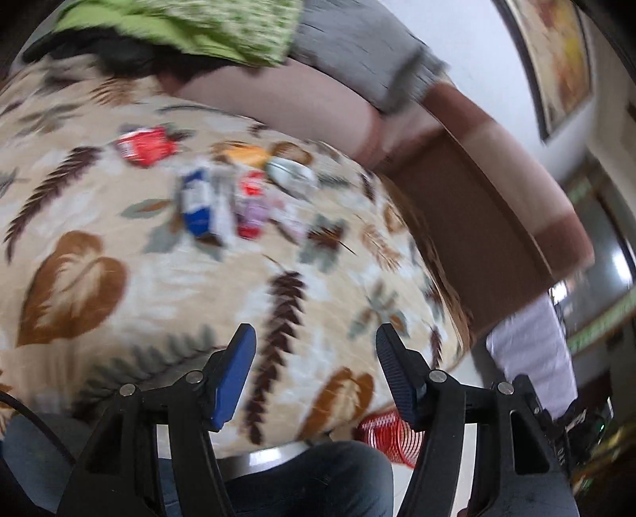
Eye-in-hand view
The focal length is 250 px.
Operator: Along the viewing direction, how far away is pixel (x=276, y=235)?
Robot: roughly 38.9 cm
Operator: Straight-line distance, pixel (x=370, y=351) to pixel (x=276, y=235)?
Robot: roughly 24.0 cm
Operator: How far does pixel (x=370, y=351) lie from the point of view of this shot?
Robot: roughly 36.7 cm
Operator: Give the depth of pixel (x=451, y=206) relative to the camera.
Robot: roughly 77.0 cm
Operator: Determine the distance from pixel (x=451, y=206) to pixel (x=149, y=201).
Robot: roughly 88.0 cm
